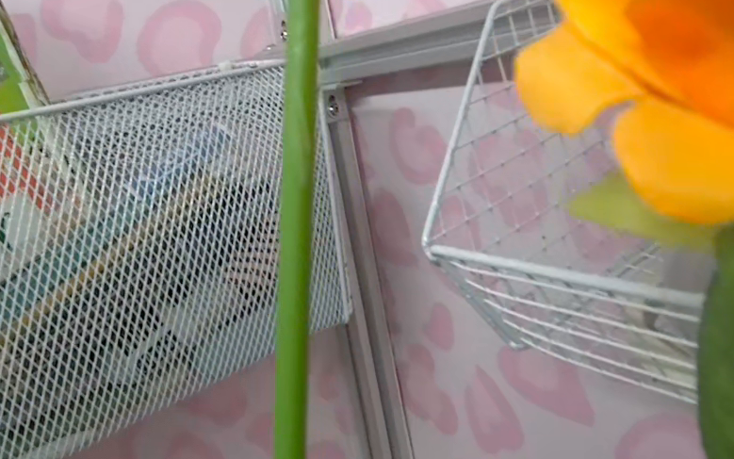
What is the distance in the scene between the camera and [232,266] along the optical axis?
1.223ft

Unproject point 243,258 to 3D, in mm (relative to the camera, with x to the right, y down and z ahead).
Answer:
(-76, 15, 377)

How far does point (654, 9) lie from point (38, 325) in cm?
31.0

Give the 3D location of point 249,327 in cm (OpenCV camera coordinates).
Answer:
(-7.4, 5.4, 38.8)

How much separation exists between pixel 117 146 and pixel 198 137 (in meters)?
0.047

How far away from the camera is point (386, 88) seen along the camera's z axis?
48.7 cm

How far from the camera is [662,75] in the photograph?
0.081m

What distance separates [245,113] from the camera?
36.3cm

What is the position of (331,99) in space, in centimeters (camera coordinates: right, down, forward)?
(-3.2, -9.9, 50.2)

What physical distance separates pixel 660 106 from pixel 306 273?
46 millimetres

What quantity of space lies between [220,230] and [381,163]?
0.610 feet

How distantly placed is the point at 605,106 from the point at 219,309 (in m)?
0.318

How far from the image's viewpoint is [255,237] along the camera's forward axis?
380mm

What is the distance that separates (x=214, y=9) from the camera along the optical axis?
475mm

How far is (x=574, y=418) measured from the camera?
1.531ft

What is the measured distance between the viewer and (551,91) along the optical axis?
0.088 metres

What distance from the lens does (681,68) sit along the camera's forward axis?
8.0cm
